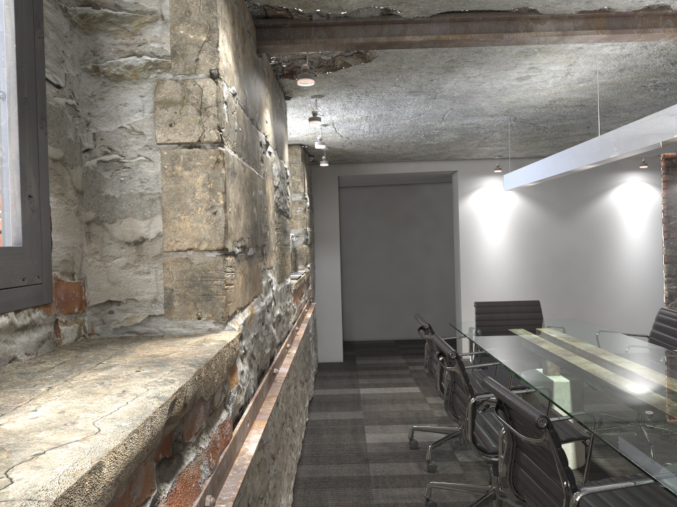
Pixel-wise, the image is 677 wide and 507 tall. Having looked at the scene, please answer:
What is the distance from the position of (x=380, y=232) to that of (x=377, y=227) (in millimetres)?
73

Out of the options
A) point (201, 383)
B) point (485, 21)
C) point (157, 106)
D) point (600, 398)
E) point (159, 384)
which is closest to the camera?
point (159, 384)

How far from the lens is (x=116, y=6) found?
5.15ft

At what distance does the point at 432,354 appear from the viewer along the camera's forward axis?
3.84 metres

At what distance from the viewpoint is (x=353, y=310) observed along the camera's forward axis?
8.00 m

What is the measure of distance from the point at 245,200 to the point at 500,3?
1.19 meters

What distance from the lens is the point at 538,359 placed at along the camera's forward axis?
296 cm

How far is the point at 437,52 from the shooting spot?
278 centimetres

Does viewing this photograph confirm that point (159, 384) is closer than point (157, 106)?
Yes

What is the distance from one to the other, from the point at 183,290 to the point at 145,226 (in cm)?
19

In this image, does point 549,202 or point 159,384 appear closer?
point 159,384

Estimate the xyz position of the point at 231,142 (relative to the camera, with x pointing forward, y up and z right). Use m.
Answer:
(1.72, 0.31, -0.30)

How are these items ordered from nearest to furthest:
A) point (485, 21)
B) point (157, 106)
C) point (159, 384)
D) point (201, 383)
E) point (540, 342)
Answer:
point (159, 384), point (201, 383), point (157, 106), point (485, 21), point (540, 342)

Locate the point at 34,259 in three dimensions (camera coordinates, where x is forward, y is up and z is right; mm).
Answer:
(1323, -13, -655)

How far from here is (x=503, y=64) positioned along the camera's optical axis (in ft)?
9.88

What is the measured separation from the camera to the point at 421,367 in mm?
6243

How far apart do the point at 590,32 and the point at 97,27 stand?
177cm

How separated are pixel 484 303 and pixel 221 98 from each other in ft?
10.8

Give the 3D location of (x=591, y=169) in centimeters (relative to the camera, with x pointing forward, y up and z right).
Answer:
(660, 90, 272)

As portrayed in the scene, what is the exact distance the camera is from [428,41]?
2345 millimetres

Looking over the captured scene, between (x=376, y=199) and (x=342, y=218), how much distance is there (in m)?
0.50

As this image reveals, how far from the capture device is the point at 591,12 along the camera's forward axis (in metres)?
2.34

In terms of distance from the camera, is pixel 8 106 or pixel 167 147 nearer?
pixel 8 106
